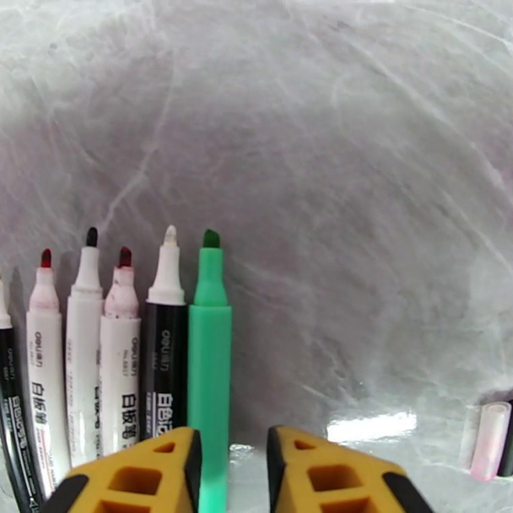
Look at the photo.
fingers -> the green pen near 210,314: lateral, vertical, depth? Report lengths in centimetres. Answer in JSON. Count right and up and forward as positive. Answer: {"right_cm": -1.1, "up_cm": 1.6, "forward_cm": 3.9}
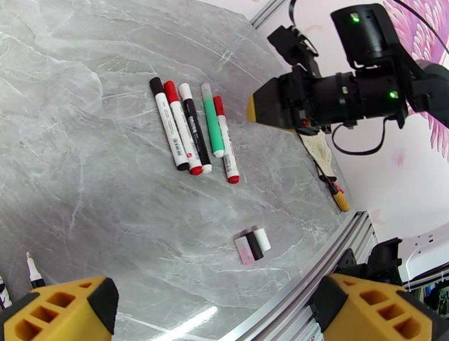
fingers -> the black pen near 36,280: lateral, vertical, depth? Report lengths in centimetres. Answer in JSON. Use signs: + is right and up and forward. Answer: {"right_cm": -16.9, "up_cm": -6.6, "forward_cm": 2.9}
